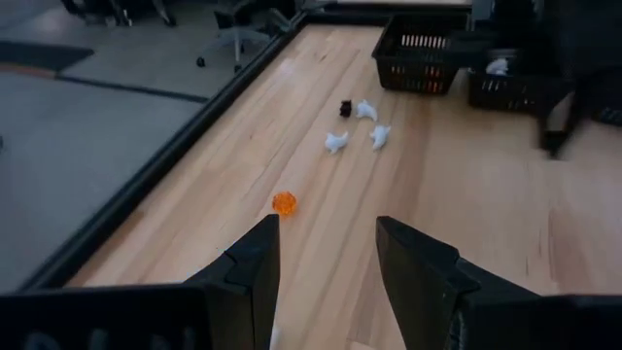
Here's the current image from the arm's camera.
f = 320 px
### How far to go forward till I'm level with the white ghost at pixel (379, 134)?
0.261m

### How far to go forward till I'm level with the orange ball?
0.184m

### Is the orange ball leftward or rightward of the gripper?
left

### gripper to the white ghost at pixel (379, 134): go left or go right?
right

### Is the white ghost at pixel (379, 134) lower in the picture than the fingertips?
no

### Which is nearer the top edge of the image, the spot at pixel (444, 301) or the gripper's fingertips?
the gripper's fingertips

